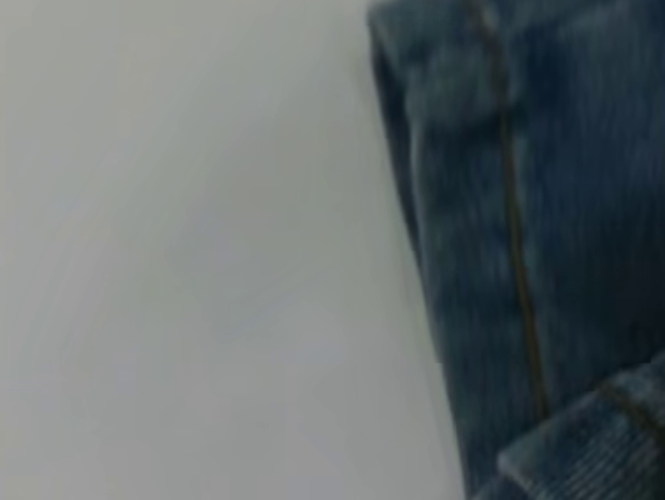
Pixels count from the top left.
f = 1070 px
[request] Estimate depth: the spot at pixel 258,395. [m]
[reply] 0.175 metres, roughly.
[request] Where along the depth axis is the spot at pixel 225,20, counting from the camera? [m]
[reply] 0.182 metres.
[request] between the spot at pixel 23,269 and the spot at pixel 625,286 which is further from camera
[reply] I think the spot at pixel 23,269.
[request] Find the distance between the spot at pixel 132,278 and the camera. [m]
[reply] Estimated at 0.186 metres.
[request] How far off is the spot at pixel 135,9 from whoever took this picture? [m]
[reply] The depth is 0.190 metres.
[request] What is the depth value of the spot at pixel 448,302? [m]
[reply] Close to 0.159 metres.
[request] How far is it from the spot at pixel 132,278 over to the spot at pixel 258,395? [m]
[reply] It comes to 0.031 metres.
